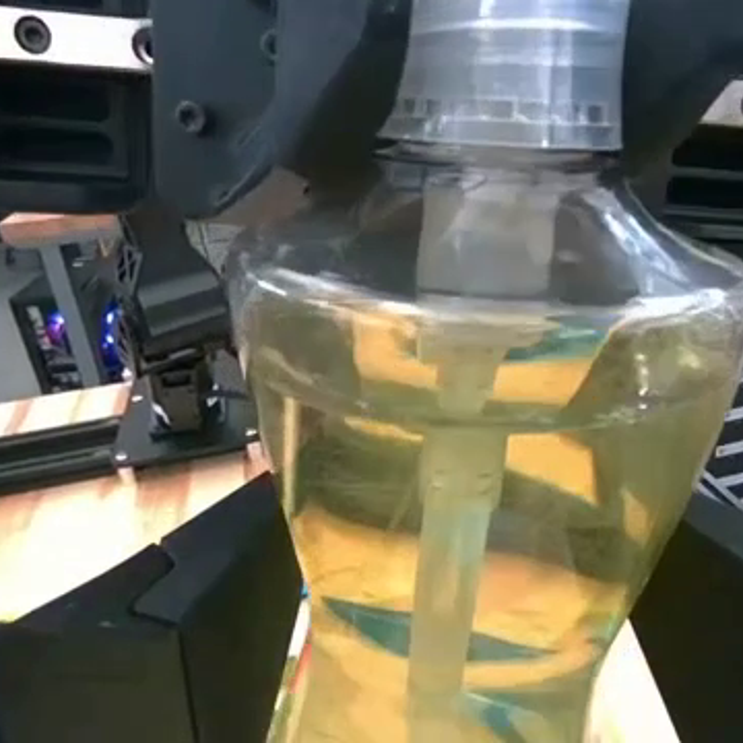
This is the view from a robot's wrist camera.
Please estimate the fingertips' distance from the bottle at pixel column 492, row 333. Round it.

Close to 5 centimeters.

